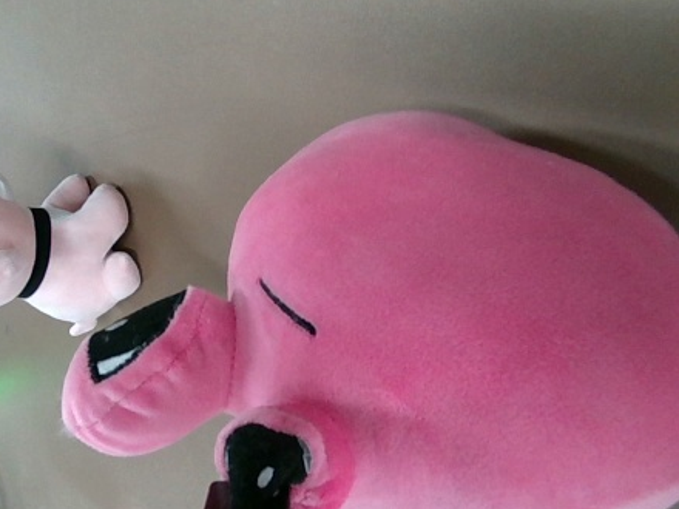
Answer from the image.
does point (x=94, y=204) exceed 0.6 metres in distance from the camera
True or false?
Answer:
False.
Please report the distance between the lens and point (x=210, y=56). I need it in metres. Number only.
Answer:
0.382
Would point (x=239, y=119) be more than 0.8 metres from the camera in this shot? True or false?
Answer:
False.
